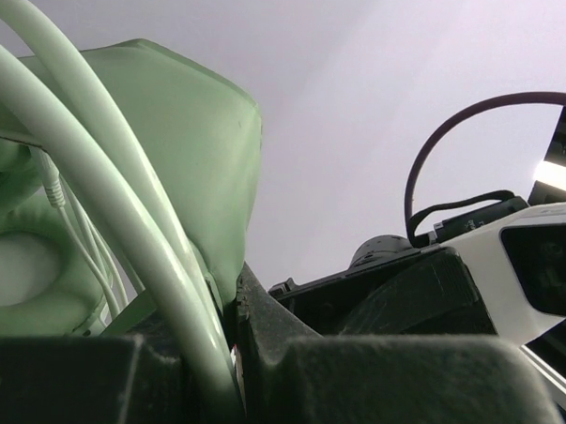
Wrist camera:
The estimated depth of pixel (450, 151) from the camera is 75.4cm.
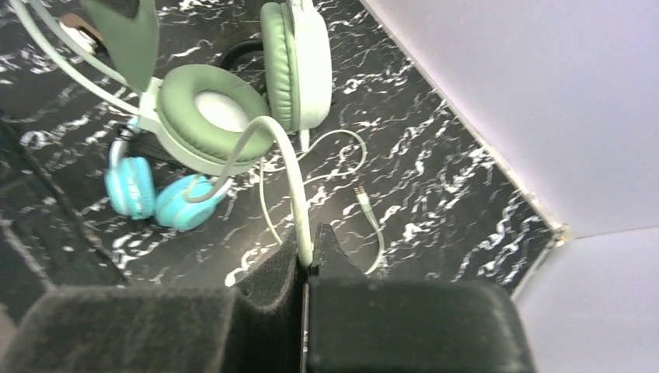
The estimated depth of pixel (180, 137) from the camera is 25.1cm.
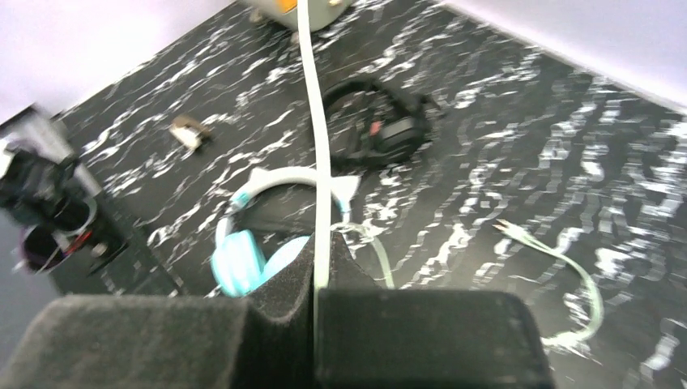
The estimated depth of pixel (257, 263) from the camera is 42.3cm.
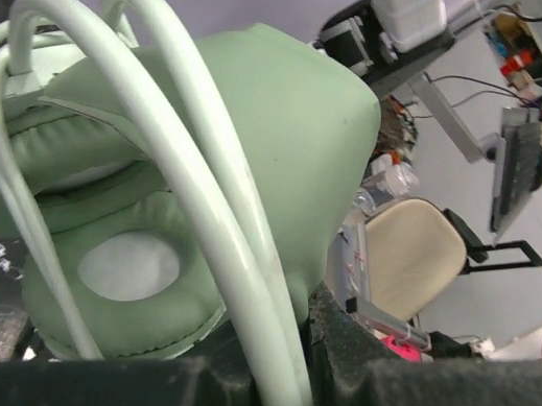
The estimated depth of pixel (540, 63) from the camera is 303.5cm.
